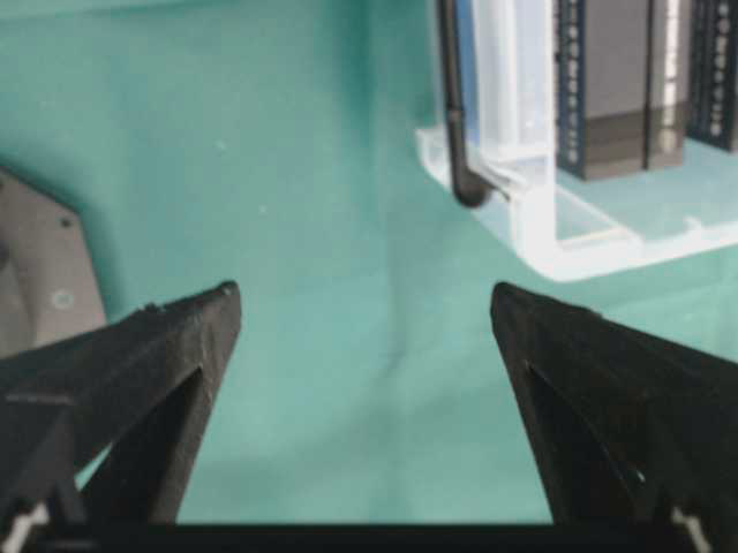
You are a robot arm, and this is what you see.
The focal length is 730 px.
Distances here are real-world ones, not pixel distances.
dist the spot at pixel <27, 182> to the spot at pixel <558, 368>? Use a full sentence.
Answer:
The real-world distance between the spot at pixel <27, 182> and the spot at pixel <558, 368> is approximately 35.2 cm.
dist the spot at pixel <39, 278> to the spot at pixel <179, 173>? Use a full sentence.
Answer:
The real-world distance between the spot at pixel <39, 278> and the spot at pixel <179, 173> is approximately 9.9 cm.
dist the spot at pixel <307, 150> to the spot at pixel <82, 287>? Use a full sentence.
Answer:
The real-world distance between the spot at pixel <307, 150> and the spot at pixel <82, 287> is approximately 15.2 cm.
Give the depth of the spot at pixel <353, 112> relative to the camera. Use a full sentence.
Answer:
The z-distance from the camera to the spot at pixel <353, 112> is 42.6 cm.
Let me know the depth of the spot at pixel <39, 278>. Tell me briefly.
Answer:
The depth of the spot at pixel <39, 278> is 41.4 cm.
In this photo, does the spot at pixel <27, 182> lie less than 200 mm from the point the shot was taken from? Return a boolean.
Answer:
False
